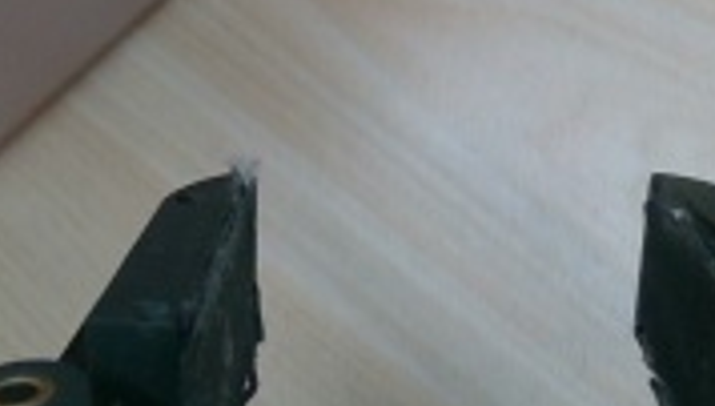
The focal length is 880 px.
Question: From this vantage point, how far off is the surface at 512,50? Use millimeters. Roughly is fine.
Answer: It's about 178 mm away.

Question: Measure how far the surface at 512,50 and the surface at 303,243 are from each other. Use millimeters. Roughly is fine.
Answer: I get 59 mm.

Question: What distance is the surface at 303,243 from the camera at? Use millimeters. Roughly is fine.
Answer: It's 163 mm away.

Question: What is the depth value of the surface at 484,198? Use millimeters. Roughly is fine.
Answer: 165 mm from the camera.

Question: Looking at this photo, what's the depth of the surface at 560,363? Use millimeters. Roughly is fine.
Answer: About 153 mm from the camera.

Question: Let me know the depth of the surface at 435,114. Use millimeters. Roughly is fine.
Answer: About 173 mm from the camera.

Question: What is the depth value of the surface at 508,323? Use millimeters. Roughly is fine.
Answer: About 156 mm from the camera.

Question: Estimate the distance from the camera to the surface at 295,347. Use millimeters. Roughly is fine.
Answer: Maybe 155 mm.

